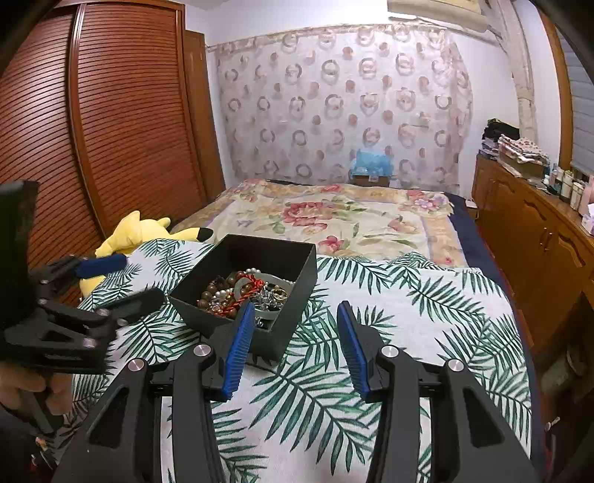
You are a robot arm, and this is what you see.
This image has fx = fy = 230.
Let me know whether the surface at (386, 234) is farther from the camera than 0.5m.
yes
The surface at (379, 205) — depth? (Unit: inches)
44in
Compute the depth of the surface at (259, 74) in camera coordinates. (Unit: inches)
63in
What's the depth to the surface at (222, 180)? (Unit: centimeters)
230cm
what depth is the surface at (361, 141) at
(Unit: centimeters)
176cm
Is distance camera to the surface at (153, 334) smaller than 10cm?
no
